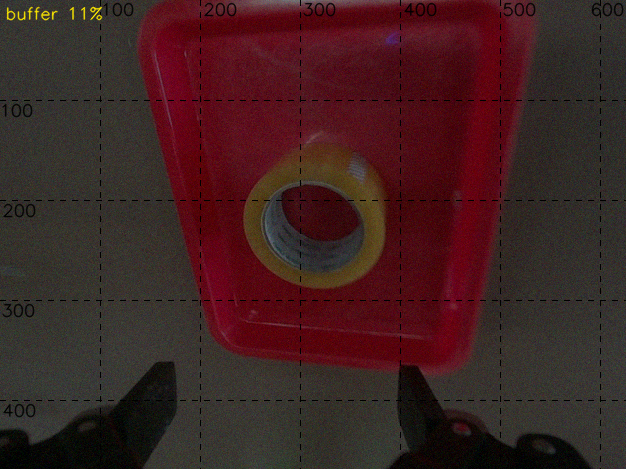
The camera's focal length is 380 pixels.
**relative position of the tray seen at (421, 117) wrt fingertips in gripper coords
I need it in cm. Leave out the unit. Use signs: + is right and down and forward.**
(9.2, -13.5, 13.8)

